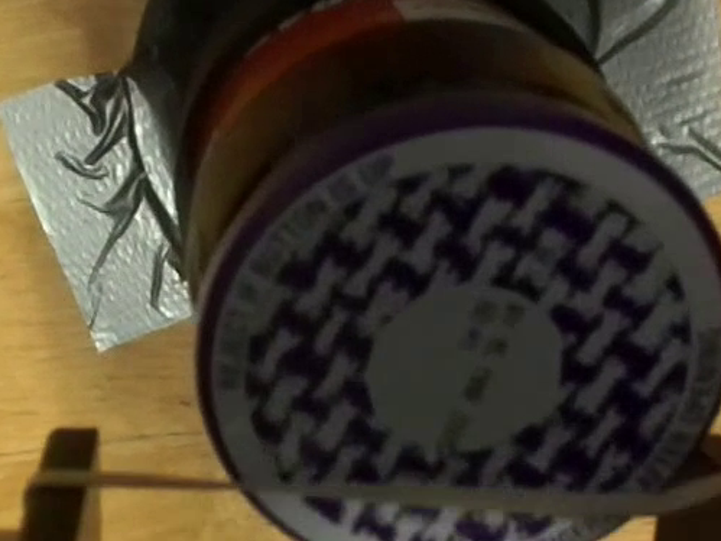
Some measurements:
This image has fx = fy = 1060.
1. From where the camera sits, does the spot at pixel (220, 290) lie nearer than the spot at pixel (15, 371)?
yes
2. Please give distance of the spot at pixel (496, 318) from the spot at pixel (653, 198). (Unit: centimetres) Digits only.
2.2
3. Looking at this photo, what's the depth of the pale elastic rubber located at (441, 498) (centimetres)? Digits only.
14.0
